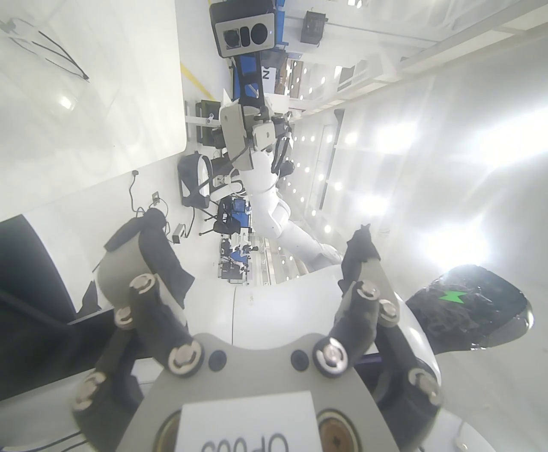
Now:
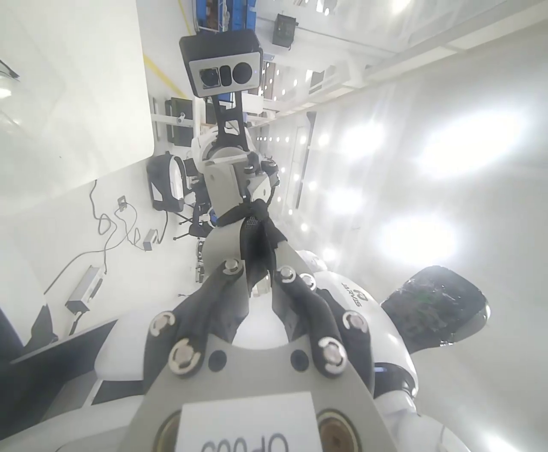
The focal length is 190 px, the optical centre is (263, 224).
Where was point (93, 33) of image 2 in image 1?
[140, 40]
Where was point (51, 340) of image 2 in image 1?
[96, 311]
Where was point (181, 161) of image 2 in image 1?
[208, 160]
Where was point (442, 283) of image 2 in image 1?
[476, 283]
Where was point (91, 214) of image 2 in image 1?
[130, 207]
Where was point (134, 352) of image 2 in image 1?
hidden
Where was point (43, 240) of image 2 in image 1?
[91, 227]
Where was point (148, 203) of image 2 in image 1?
[178, 199]
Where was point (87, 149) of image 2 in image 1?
[132, 140]
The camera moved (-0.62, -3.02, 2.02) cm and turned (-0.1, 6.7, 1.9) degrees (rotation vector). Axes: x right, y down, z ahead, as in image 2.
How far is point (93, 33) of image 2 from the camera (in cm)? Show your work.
Same point in image 1: (140, 40)
Lens distortion: small
Without the rotation = (140, 40) rotated by (0.1, -6.7, -1.9) degrees = (99, 27)
Disparity in x = 99 − 93 = 6 px, too small to triangulate
Depth by eye ≈ 34.1 cm
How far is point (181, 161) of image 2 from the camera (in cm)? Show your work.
Same point in image 1: (208, 160)
Lens distortion: small
Without the rotation = (208, 160) rotated by (0.1, -6.7, -1.9) degrees = (181, 159)
Disparity in y = 159 − 161 = -2 px, too small to triangulate
Depth by eye ≈ 236.4 cm
